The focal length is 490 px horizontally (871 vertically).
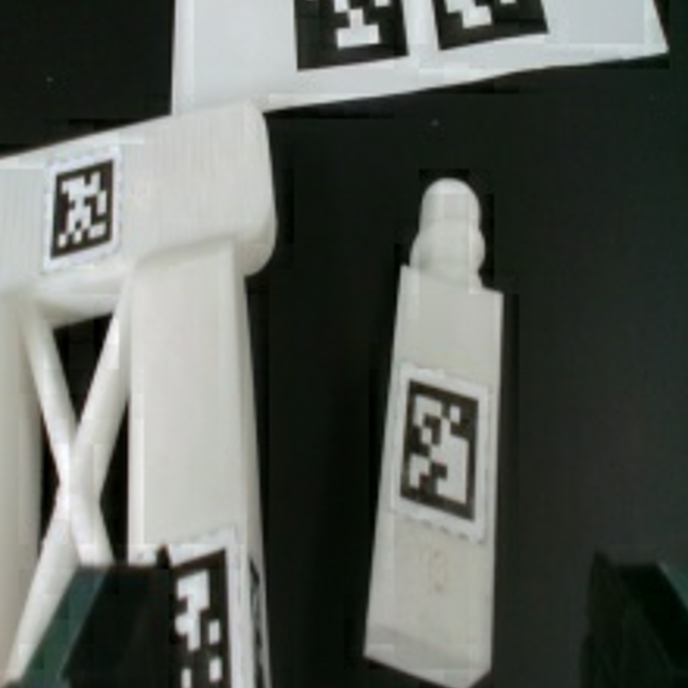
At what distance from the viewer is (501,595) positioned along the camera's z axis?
0.154 metres

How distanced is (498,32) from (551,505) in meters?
0.119

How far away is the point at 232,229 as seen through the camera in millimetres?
165

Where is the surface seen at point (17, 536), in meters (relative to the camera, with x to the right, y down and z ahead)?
(-0.094, 0.031, 0.144)

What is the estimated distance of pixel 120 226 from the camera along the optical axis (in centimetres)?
16.5

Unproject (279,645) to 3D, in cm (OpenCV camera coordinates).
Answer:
(-1.9, 5.2, 15.1)

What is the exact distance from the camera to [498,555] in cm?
15.7

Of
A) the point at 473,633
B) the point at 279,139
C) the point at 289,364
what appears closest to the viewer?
the point at 473,633

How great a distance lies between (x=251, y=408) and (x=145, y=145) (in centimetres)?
6.6

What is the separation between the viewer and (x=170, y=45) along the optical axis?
21.6 centimetres

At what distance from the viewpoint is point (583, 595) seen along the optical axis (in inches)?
6.05

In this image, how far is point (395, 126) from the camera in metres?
0.202

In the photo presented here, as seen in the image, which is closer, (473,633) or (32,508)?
(473,633)

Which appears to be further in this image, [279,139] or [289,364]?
[279,139]

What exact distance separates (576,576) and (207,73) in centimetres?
17.7

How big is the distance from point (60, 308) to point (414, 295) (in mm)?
112

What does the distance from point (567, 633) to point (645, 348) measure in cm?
6.7

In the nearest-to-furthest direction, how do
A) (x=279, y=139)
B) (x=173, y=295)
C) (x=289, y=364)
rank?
1. (x=173, y=295)
2. (x=289, y=364)
3. (x=279, y=139)

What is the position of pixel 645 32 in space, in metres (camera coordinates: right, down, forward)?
(0.132, -0.077, 0.215)

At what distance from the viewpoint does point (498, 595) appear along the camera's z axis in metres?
0.154

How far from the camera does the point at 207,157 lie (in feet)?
0.565

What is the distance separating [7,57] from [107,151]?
0.275 feet

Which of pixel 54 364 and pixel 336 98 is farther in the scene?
pixel 336 98
